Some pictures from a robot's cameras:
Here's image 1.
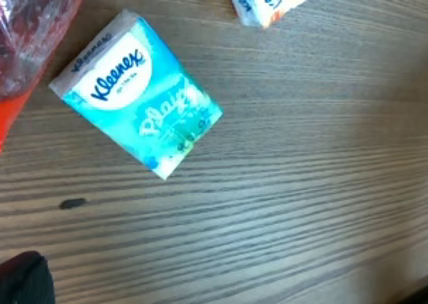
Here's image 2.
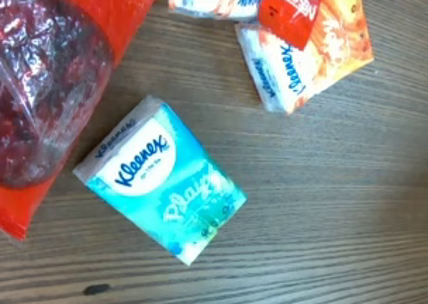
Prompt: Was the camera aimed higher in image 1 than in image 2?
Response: no

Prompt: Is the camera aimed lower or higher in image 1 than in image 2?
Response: lower

